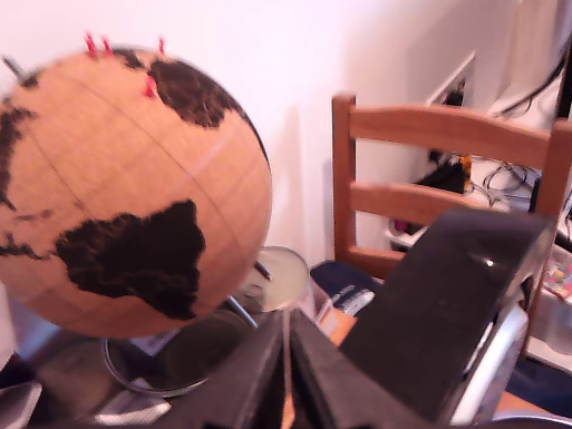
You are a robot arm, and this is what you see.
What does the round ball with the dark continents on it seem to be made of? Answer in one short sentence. It seems to be made of cork.
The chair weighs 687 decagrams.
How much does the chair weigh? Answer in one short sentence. The chair weighs 687 decagrams.
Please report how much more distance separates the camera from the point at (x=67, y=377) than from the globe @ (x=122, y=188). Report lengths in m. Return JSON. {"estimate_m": 0.195}
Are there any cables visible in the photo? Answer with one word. Yes
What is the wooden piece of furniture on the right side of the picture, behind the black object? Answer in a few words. A wooden chair
